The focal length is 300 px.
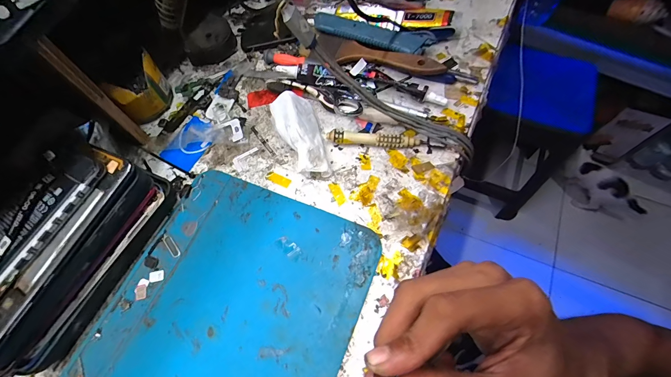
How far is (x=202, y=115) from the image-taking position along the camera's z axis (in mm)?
341

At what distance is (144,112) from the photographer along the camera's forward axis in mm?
326

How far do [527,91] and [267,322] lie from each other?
2.888 ft

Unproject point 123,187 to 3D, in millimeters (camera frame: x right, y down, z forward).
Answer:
(-163, -1, 227)

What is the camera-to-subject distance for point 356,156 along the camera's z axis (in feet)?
1.017

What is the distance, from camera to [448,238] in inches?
44.98

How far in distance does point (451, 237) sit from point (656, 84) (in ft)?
2.254

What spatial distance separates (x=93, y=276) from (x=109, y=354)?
0.065m

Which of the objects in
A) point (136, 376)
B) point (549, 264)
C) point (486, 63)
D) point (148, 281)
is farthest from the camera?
point (549, 264)

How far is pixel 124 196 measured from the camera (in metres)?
0.229

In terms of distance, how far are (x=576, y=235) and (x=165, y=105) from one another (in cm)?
144.9

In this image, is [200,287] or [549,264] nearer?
[200,287]

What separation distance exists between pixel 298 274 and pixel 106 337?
0.166m

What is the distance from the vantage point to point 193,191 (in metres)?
0.299

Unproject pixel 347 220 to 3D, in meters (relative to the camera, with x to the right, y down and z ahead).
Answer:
(0.011, 0.030, 0.279)

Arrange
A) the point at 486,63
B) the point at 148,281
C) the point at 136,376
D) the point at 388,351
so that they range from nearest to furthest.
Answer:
the point at 388,351 → the point at 136,376 → the point at 148,281 → the point at 486,63

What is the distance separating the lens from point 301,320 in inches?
9.59

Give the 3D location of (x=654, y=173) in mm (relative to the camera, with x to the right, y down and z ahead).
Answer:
(1159, -53, 1121)

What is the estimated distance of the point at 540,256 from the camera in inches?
42.41

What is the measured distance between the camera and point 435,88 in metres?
0.347

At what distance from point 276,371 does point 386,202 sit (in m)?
0.168

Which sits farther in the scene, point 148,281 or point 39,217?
point 148,281

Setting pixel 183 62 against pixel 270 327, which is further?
pixel 183 62
